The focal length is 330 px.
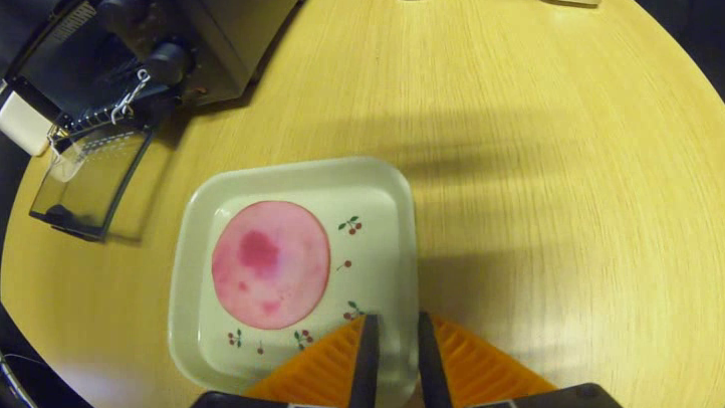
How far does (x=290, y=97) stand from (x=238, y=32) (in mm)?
80

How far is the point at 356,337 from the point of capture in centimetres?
13.2

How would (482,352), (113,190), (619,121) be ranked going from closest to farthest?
(482,352) < (619,121) < (113,190)

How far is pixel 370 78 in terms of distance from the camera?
239 mm

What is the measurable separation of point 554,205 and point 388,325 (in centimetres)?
11.5

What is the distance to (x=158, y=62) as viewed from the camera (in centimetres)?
18.3

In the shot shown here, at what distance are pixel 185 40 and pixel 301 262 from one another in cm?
19.3

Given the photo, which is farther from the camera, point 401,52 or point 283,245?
point 401,52

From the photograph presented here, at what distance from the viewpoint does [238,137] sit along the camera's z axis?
0.823 ft

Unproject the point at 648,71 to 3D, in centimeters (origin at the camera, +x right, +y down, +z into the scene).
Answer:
(23.0, -12.3, 17.0)

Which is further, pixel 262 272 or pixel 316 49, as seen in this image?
pixel 316 49

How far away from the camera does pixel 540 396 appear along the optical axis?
2.59 inches

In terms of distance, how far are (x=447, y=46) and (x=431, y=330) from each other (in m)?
0.24

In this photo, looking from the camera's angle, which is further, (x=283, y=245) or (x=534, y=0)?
(x=534, y=0)

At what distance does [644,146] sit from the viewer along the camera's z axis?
15.1cm

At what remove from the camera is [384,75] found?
0.24 metres

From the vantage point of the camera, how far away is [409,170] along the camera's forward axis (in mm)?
193

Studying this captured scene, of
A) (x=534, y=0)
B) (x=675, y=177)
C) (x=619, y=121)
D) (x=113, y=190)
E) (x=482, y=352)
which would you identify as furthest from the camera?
(x=113, y=190)

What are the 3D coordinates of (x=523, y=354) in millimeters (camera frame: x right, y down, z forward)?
(76, 86, 131)

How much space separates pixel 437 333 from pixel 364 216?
0.09 meters

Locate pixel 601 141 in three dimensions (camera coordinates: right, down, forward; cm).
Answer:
(14.9, -4.4, 16.3)

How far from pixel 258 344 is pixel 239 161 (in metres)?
0.15

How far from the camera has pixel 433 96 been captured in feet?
0.70
